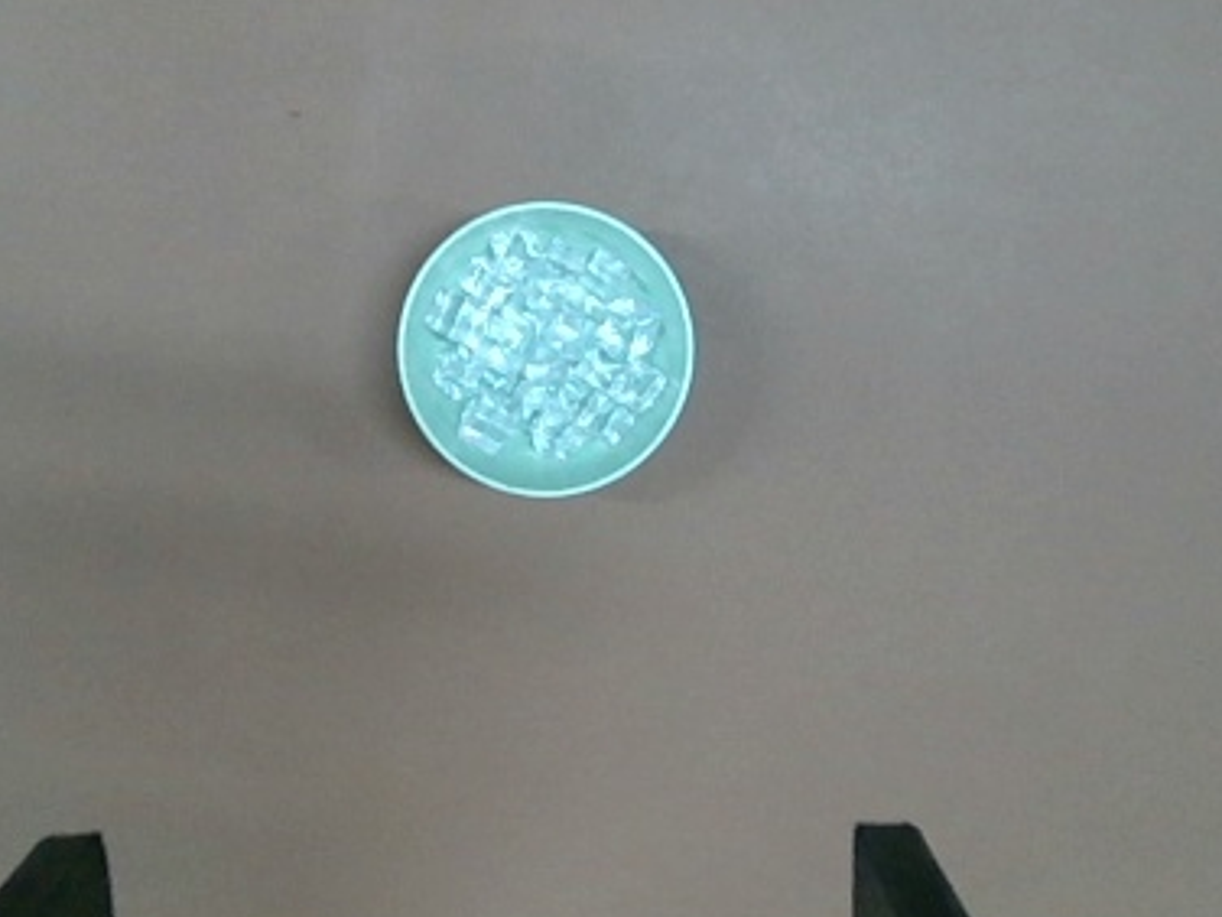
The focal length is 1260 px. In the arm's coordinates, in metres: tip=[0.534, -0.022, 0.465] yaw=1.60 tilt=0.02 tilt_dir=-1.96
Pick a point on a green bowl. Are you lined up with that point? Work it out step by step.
Green bowl: pixel (518, 469)
Where the gripper would land: (552, 417)
Offset right in the picture ≈ -0.016 m
Offset up in the picture ≈ -0.025 m
Picture right, in the arm's axes = (cos(yaw), sin(yaw)) = (cos(1.60), sin(1.60)) = (-0.029, 1.000)
Picture up, in the arm's axes = (-sin(yaw), cos(yaw)) = (-1.000, -0.029)
Move = offset right × picture right + offset up × picture up = -0.016 × (-0.029, 1.000) + (-0.025) × (-1.000, -0.029) = (0.025, -0.015) m
New position = tip + move = (0.534, -0.022) + (0.025, -0.015) = (0.559, -0.037) m
Length of the move = √(0.025² + (-0.015)²) = 0.029 m
Lined up (within 0.02 m)? 0.029 ≥ 0.02, so no
